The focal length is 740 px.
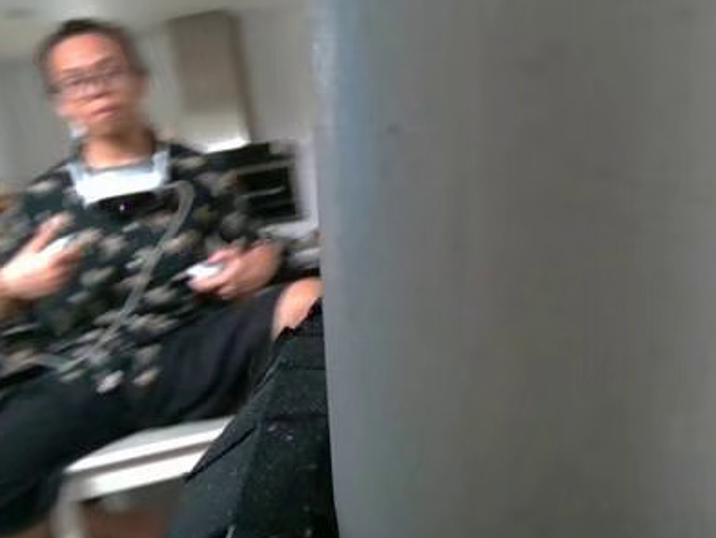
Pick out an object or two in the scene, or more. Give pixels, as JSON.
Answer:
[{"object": "seated person", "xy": [115, 321]}]

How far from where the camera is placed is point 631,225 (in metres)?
0.051

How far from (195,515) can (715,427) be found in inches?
1.69

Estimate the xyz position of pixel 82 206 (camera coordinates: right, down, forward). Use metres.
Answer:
(-0.467, -0.109, 1.316)

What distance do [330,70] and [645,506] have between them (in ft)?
0.135

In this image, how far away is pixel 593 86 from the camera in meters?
0.049

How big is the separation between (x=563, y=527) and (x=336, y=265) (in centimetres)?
2.6

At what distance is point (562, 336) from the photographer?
52mm

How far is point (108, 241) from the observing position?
50.84 inches

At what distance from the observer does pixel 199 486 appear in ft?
0.226

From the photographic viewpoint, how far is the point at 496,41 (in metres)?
0.050

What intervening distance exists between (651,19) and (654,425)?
29mm

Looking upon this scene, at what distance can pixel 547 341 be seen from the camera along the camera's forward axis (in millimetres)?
52

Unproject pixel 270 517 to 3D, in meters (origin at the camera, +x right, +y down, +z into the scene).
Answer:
(-0.007, 0.020, 0.063)

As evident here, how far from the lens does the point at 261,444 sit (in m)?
0.069
